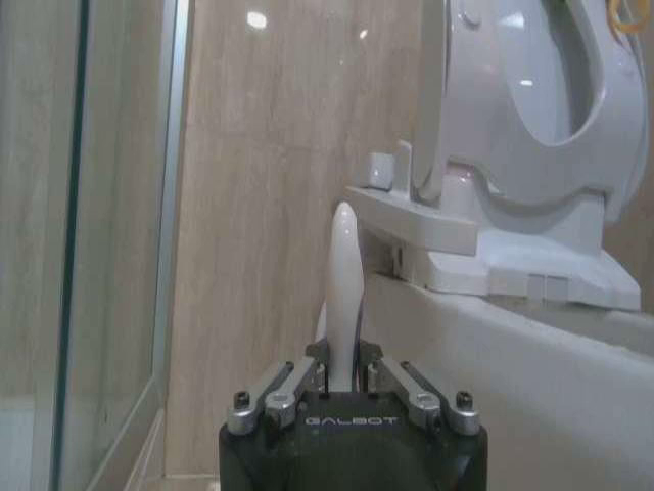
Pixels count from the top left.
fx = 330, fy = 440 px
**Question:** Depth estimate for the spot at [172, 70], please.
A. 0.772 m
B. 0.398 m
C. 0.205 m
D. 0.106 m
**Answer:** A.

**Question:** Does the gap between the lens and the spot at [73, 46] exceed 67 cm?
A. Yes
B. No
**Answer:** B.

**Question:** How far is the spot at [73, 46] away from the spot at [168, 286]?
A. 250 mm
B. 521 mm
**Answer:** B.

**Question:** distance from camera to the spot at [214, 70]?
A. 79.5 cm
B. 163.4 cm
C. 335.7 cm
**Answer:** A.

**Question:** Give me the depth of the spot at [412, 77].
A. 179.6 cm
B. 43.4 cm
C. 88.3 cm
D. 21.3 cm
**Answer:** C.

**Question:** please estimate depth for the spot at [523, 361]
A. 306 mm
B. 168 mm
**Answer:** A.

